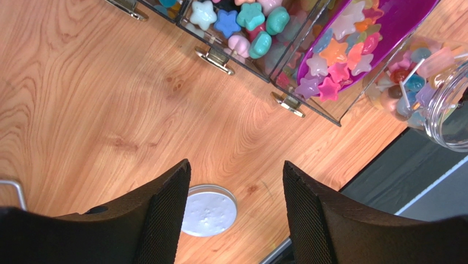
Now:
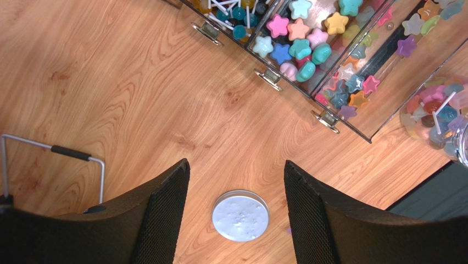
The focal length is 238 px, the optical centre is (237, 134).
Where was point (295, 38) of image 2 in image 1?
[243, 2]
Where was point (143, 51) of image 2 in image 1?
[32, 31]
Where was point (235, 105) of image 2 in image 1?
[179, 92]
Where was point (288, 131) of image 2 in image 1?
[246, 116]
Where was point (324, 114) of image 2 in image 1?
[286, 96]
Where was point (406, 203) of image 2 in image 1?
[369, 171]
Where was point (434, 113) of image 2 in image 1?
[401, 82]
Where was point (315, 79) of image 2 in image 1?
[272, 55]
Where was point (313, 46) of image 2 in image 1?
[266, 11]
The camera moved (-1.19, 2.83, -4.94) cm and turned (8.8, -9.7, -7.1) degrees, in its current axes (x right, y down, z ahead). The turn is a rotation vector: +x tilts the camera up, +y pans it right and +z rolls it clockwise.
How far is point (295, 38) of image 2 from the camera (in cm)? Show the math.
Same point in image 1: (243, 2)
Lens distortion: small
Corrected for the turn = (243, 2) rotated by (-8.8, 9.7, 7.1) degrees = (296, 48)
Parallax in y = 48 - 38 = 10 px
Pixels from centre = 48 - 134 = -86 px
Depth = (focal length × move down - pixels from centre × move ahead) / parallax = (238 × 2.83 - (-86) × (-4.94)) / 10 = (673.54 - 424.84) / 10 = 248.7 / 10 = 24.9 cm
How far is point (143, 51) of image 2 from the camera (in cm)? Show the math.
Same point in image 1: (32, 31)
Lens distortion: small
Corrected for the turn = (32, 31) rotated by (-8.8, 9.7, 7.1) degrees = (112, 63)
Parallax in x = 112 - 143 = -31 px
Pixels from centre = 112 - 237 = -125 px
Depth = (focal length × move right - pixels from centre × move ahead) / parallax = (238 × (-1.19) - (-125) × (-4.94)) / (-31) = (-283.22 - 617.5) / (-31) = -900.72 / (-31) = 29.1 cm
